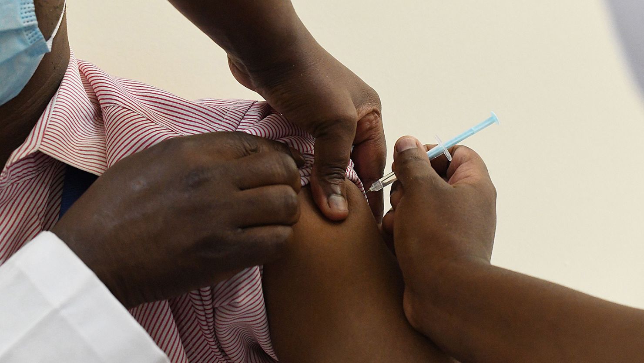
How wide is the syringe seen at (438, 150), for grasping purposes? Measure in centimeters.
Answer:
In reality, the syringe seen at (438, 150) is 1.8 centimetres wide.
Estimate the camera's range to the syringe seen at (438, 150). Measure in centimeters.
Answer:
Along the camera's viewing axis, the syringe seen at (438, 150) is 50.7 centimetres out.
